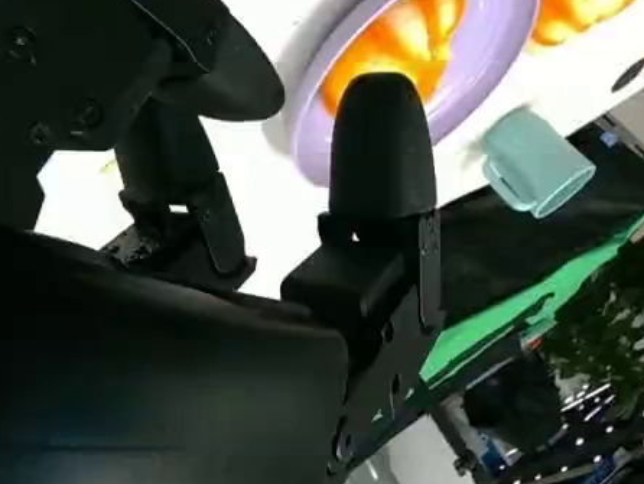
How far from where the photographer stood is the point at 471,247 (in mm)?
1011

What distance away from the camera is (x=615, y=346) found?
388.7cm

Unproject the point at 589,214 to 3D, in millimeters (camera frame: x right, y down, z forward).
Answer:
(521, -53, 1066)

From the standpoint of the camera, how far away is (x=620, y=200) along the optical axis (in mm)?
1082

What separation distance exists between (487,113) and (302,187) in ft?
0.71

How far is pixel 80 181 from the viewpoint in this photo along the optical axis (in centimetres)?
29.3

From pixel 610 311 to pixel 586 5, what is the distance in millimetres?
4020

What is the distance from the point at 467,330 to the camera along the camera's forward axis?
102.4 cm

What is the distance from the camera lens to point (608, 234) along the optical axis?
3.477ft

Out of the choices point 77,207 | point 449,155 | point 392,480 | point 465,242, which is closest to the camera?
point 77,207

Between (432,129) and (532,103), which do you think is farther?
(532,103)

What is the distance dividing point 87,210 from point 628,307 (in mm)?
4183

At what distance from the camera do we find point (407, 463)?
6.236ft

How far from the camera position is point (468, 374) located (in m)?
1.34

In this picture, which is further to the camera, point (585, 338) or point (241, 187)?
point (585, 338)

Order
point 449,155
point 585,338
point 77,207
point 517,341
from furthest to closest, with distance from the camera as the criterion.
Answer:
point 585,338, point 517,341, point 449,155, point 77,207

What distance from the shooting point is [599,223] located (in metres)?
1.06

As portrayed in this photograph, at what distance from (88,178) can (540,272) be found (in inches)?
35.35

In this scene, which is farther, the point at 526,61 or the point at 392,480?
the point at 392,480

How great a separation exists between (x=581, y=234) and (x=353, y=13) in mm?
912

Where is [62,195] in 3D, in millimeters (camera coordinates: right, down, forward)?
(-131, -24, 295)

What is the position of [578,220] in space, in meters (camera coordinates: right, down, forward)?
(0.494, -0.041, 1.058)

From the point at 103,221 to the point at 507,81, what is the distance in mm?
355
